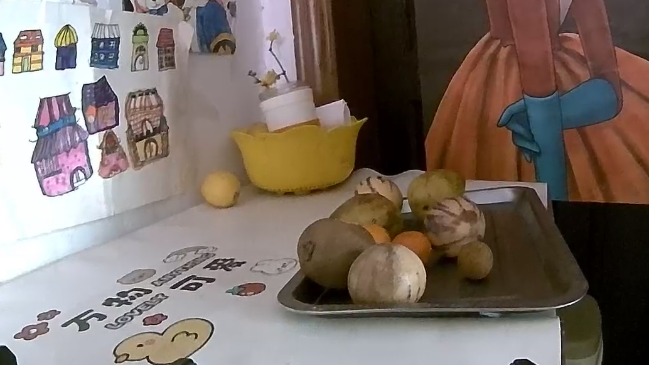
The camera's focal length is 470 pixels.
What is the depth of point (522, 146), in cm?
90.4
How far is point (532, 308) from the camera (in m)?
0.260
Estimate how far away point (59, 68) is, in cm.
42.3
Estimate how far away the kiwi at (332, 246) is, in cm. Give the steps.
Real size ≈ 4.8 cm
Edges: (312, 280), (348, 222)
Size in the image = sqrt((348 - 312)^2 + (280 - 222)^2) = 68 px
Depth = focal length * real size / size in the image = 470 * 4.8 / 68 = 33.2 cm
